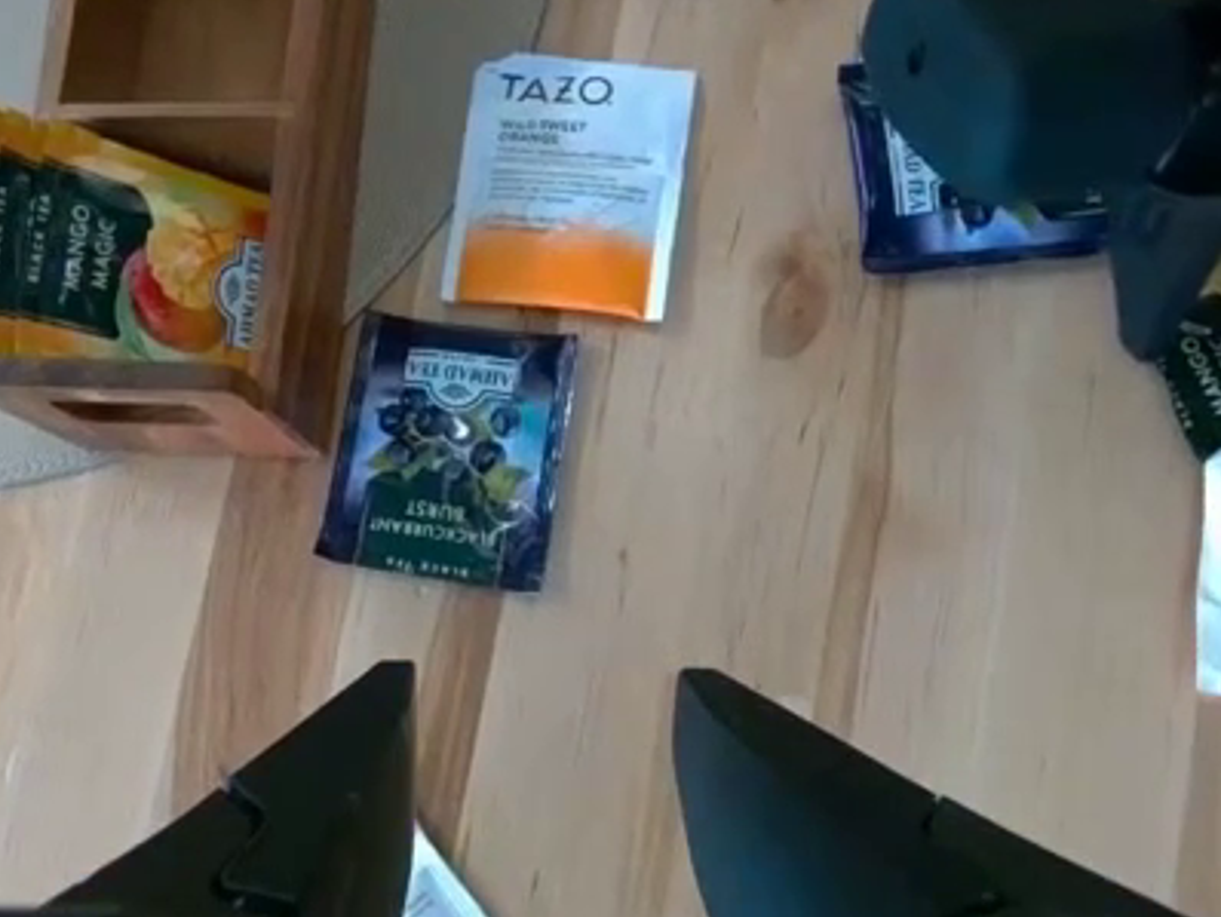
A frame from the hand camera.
Is the width of the black packet @ x=452, y=446 above 2 inches? (yes/no)
Answer: yes
Depth estimate for the wooden tray @ x=207, y=170, please. [inches] Round it. Reply in plain English.
Answer: About 11 inches from the camera.
How far are the black packet @ x=452, y=446 and the wooden tray @ x=207, y=170 from each other (inches)? Round it. Reply in plain English.
Answer: Roughly 4 inches in a straight line.
Where along the depth axis is the black packet @ x=452, y=446, counting from the camera (inches)? Round it. Reply in plain English.
Answer: Estimated at 11 inches.
